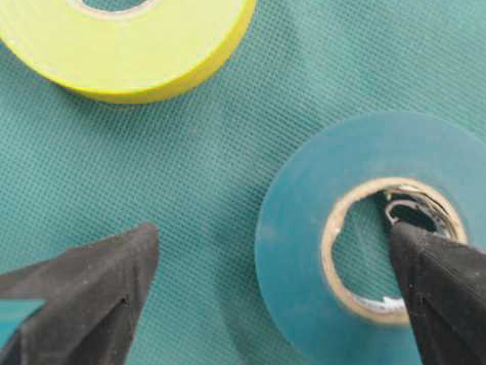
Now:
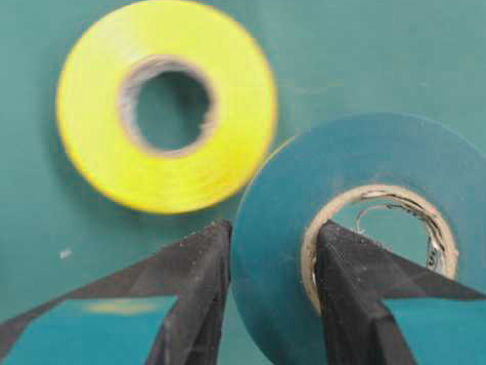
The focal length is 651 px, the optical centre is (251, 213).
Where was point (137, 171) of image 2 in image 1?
[70, 40]
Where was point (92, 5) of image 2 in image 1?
out of view
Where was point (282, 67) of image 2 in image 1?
out of view
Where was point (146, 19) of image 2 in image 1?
out of view
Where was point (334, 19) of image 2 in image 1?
out of view
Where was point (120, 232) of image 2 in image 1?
[59, 133]
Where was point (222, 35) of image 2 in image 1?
out of view
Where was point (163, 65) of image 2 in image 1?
out of view
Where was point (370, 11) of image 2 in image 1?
out of view
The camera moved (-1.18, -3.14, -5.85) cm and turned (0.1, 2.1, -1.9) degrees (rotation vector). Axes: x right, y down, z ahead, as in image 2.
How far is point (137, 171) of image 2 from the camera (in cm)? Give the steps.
Same point in image 1: (70, 40)
Lens distortion: small
Without the rotation = (70, 40) rotated by (-0.1, -2.1, 1.9) degrees = (50, 33)
Shift in y = 33 − 171 = -138 px
Pixels from centre = 33 − 213 = -180 px
Depth = (focal length × move down − pixels from centre × move ahead) ÷ shift = (651 × (-3.14) − (-180) × (-5.85)) ÷ (-138) = (-2044.14 − 1053) ÷ (-138) = -3097.14 ÷ (-138) = 22.4 cm
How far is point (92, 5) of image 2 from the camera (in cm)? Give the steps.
Same point in image 1: out of view, so can't triangulate
Depth by eye ≈ 24.2 cm
